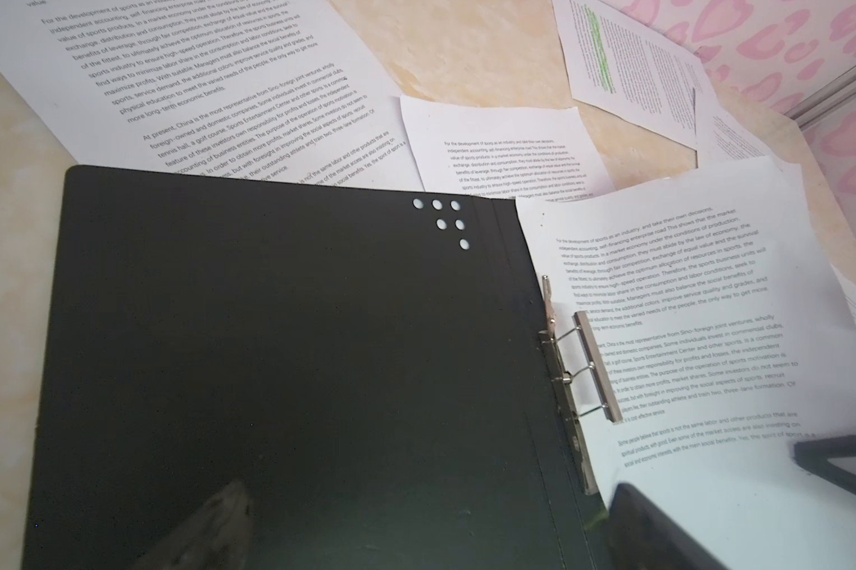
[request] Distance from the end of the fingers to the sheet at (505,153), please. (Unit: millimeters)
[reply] approx 287 mm
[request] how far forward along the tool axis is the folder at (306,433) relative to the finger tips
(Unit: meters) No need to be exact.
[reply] Around 0.07 m to go.
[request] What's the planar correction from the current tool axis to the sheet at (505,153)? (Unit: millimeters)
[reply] Aligning the claw with the sheet at (505,153) in the tool frame takes 72 mm right and 40 mm up.
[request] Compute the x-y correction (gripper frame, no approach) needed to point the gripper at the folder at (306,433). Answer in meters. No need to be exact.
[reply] The gripper should go 0.06 m left and 0.05 m down.
